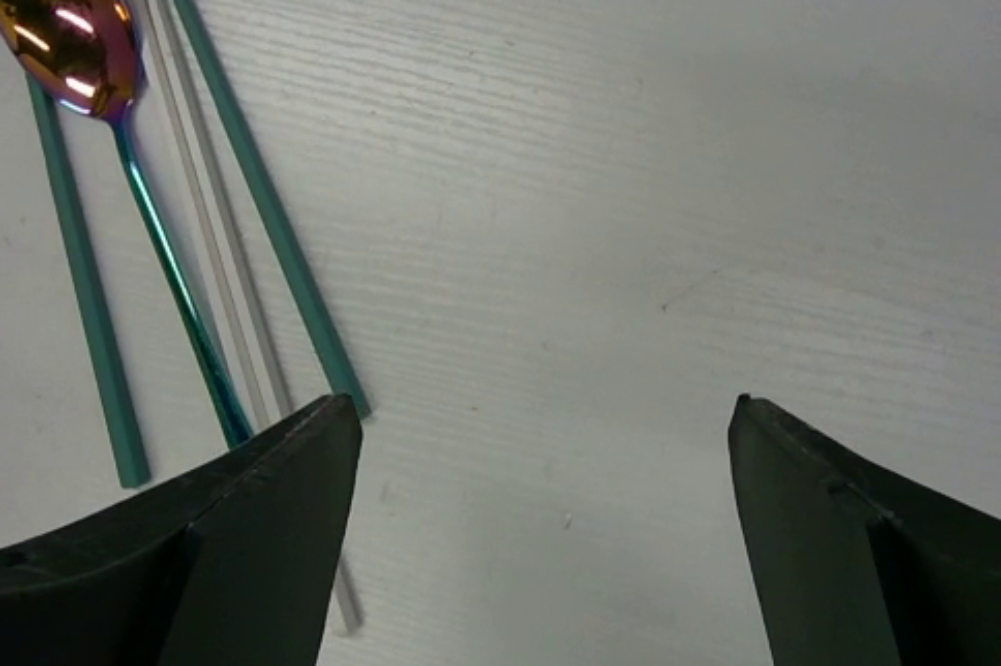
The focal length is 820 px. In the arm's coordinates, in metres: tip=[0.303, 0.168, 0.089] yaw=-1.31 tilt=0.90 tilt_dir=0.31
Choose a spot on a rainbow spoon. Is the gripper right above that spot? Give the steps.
Rainbow spoon: at (61, 15)
Where the gripper would land: (565, 386)
Gap right in the image ≈ -0.143 m
Gap up in the image ≈ 0.108 m
Image right, in the arm's axes = (cos(yaw), sin(yaw)) = (cos(-1.31), sin(-1.31)) = (0.258, -0.966)
Image up, in the arm's axes = (-sin(yaw), cos(yaw)) = (0.966, 0.258)
Move = gap right × image right + gap up × image up = -0.143 × (0.258, -0.966) + 0.108 × (0.966, 0.258) = (0.067, 0.166) m
Goal = tip + move = (0.303, 0.168) + (0.067, 0.166) = (0.370, 0.334) m
Distance to move = √(0.067² + 0.166²) = 0.179 m
Lined up (within 0.02 m)? 0.179 ≥ 0.02, so no
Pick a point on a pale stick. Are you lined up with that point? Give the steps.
Pale stick: at (197, 160)
Where the gripper would land: (565, 386)
Gap right in the image ≈ -0.112 m
Gap up in the image ≈ 0.069 m
Image right, in the arm's axes = (cos(yaw), sin(yaw)) = (cos(-1.31), sin(-1.31)) = (0.258, -0.966)
Image up, in the arm's axes = (-sin(yaw), cos(yaw)) = (0.966, 0.258)
Move = gap right × image right + gap up × image up = -0.112 × (0.258, -0.966) + 0.069 × (0.966, 0.258) = (0.038, 0.126) m
Goal = tip + move = (0.303, 0.168) + (0.038, 0.126) = (0.341, 0.294) m
Distance to move = √(0.038² + 0.126²) = 0.132 m
Lined up (within 0.02 m)? 0.132 ≥ 0.02, so no
